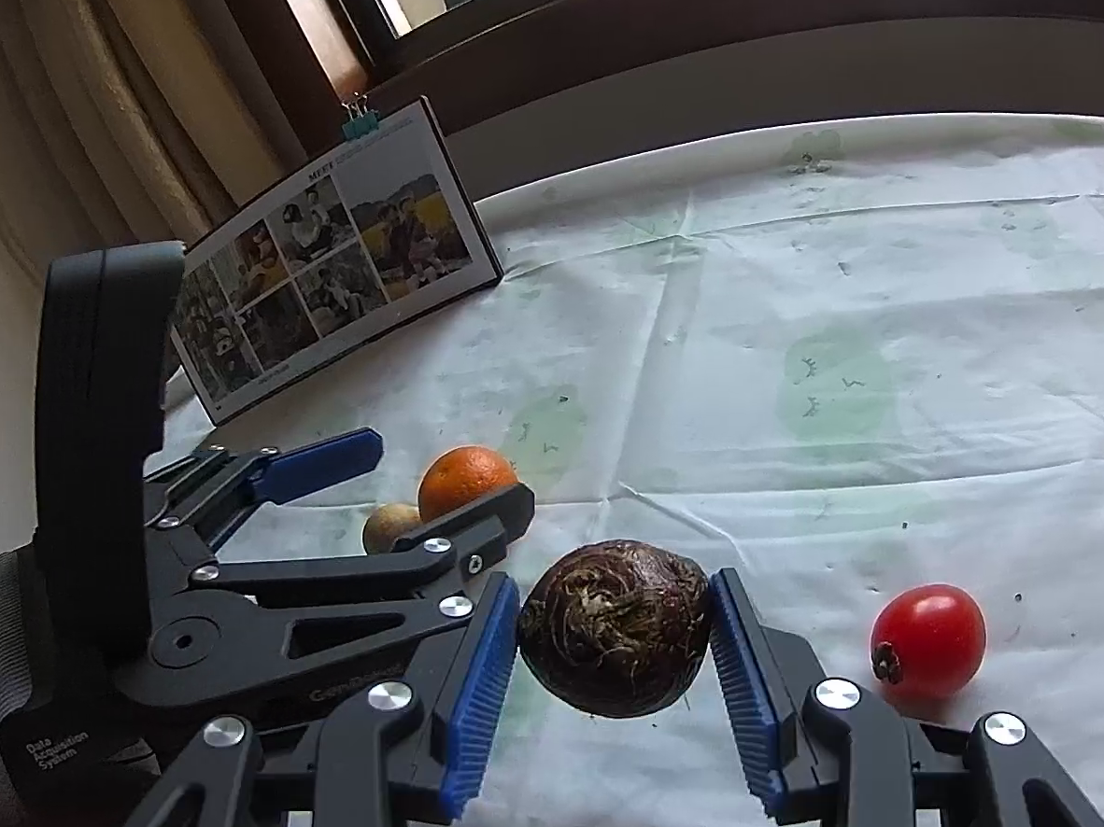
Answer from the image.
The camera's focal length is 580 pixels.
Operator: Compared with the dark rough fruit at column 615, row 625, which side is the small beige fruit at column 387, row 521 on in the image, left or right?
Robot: left
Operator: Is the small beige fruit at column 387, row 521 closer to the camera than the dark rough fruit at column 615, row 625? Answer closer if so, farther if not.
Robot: farther
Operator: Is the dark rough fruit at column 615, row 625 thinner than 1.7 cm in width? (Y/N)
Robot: N
